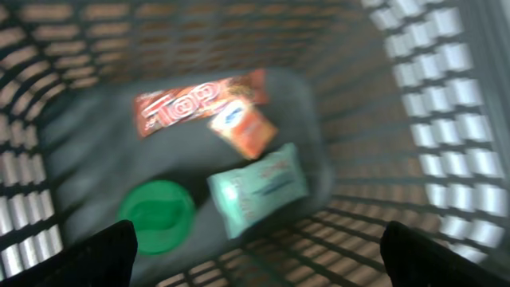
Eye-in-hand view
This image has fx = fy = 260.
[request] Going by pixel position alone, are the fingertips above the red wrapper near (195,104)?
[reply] Nope.
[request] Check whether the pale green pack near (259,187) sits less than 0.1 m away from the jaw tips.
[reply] Nope.
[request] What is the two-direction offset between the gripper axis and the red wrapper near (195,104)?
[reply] Left by 0.076 m and down by 0.026 m.
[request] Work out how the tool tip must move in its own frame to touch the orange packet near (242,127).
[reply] Left by 0.018 m, down by 0.055 m and forward by 0.236 m.
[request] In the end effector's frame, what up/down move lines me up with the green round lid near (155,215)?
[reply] Down by 0.097 m.
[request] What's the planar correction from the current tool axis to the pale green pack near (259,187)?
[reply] Right by 0.004 m and down by 0.126 m.
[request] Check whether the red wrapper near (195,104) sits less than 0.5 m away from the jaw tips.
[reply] Yep.
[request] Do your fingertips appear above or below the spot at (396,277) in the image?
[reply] Above.
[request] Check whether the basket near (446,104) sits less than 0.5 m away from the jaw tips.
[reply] Yep.
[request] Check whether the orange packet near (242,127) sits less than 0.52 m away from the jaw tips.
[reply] Yep.
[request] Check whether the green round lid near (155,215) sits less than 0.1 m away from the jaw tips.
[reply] Nope.
